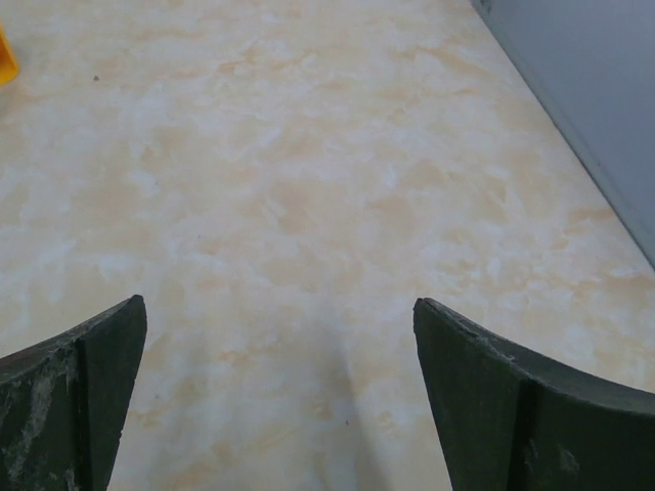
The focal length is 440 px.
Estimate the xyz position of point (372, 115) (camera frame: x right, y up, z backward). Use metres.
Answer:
(0.031, 0.094, -0.322)

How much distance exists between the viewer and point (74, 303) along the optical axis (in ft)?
0.67

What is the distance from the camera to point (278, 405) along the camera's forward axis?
0.20m

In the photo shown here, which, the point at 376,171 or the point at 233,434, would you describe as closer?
the point at 233,434

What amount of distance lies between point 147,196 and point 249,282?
8.2 centimetres

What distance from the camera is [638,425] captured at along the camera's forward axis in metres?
0.06

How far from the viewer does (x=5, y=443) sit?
7.0cm

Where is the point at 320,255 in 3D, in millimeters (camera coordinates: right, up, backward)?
(-4, -5, -245)

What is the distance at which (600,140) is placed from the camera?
15.85 inches

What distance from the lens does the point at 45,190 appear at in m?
0.24

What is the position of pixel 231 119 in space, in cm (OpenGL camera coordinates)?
(-6.5, 8.6, -29.7)

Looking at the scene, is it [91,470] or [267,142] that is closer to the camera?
[91,470]

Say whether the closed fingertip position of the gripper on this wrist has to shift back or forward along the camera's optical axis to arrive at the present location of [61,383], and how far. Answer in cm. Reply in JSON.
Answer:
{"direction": "back", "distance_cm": 6.0}

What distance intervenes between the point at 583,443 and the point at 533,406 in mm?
13

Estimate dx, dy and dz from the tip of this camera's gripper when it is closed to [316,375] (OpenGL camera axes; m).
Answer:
(0.011, -0.039, -0.057)

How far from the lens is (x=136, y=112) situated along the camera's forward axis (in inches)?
11.33

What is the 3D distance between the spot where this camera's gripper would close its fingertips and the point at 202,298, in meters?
0.09

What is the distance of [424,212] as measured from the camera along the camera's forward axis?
0.28 m

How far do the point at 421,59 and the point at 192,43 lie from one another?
0.19 metres

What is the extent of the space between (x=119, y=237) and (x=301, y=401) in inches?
5.09

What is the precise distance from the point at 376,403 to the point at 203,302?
0.10 meters

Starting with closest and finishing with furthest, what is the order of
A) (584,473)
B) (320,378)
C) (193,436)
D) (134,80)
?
(584,473) < (193,436) < (320,378) < (134,80)

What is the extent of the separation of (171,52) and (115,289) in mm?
207

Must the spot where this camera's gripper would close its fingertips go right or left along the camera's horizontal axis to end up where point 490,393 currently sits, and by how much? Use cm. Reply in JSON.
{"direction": "right", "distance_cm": 5.1}

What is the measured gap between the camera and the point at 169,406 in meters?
0.19

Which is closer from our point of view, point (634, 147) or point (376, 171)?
point (376, 171)

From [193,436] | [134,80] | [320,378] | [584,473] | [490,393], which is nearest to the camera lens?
[584,473]
